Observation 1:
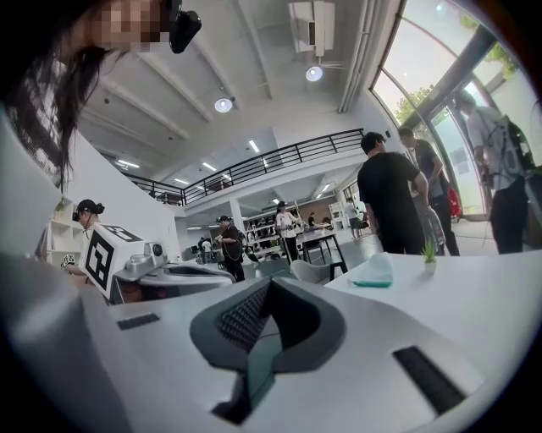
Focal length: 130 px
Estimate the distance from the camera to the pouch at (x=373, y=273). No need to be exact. 42 centimetres
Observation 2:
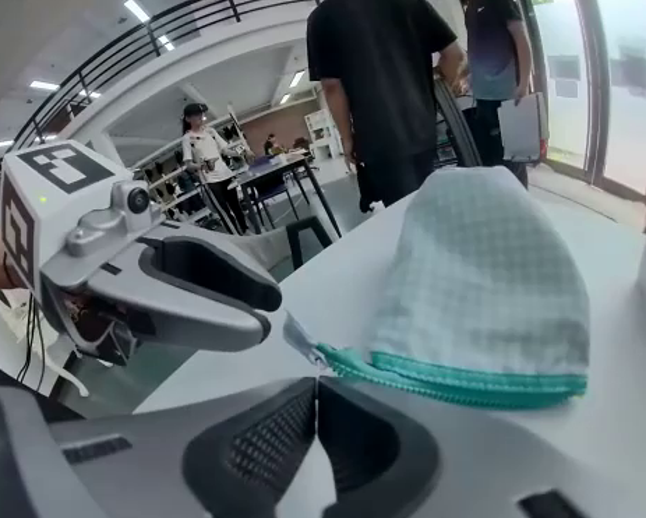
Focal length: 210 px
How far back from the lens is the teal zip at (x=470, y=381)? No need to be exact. 9 centimetres
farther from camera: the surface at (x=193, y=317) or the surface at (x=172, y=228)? The surface at (x=172, y=228)
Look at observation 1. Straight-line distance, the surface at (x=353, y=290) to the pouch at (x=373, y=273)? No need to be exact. 11 centimetres
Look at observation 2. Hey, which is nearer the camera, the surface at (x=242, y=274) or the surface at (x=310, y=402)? The surface at (x=310, y=402)
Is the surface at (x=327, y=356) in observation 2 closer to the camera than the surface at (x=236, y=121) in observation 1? Yes
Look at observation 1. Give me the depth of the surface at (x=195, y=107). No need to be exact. 339 centimetres
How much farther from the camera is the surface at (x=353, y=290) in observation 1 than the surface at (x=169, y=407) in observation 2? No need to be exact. 28 centimetres
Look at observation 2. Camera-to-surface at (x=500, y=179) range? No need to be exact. 13 centimetres
